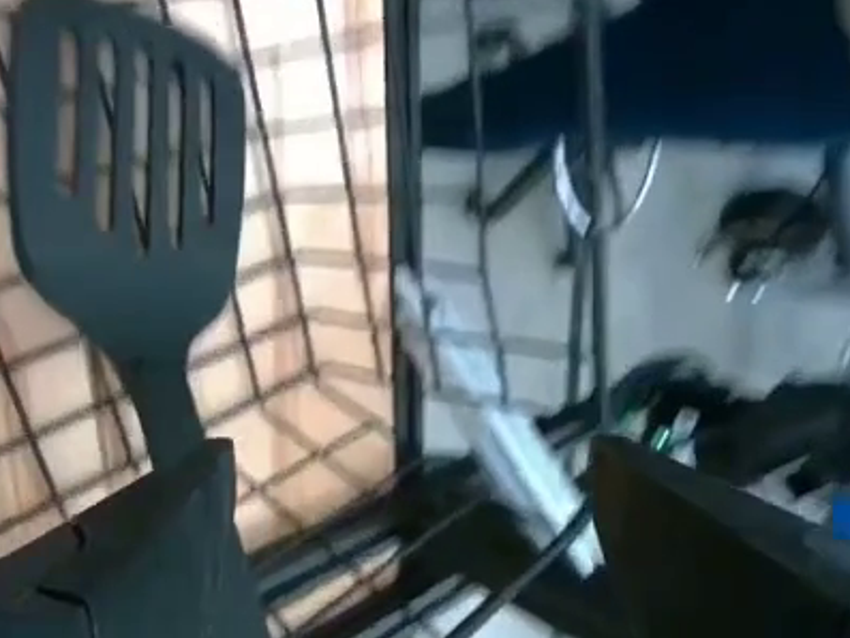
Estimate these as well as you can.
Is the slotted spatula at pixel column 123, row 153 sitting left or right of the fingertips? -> left
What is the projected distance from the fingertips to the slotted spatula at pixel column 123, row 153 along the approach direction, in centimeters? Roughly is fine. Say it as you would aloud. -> fourteen centimetres
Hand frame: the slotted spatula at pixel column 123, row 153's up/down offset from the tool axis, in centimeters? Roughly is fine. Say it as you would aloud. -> up four centimetres
